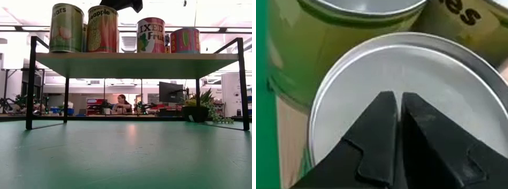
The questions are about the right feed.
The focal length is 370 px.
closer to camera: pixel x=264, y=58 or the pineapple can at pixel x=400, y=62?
the pineapple can at pixel x=400, y=62

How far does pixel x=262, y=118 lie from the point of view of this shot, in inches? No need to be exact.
13in

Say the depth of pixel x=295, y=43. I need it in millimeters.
142mm

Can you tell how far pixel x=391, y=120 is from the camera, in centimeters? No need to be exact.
9cm

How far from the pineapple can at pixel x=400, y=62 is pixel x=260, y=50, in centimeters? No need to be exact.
28cm

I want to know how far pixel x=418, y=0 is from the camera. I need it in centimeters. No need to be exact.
13cm

